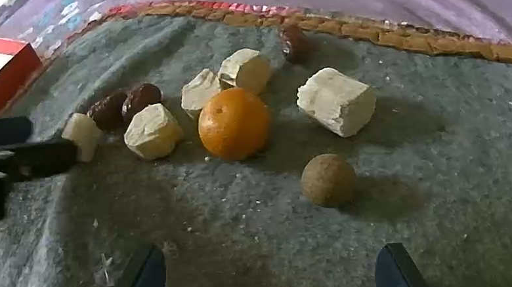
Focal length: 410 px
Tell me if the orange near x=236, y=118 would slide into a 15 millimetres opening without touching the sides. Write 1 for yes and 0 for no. 0
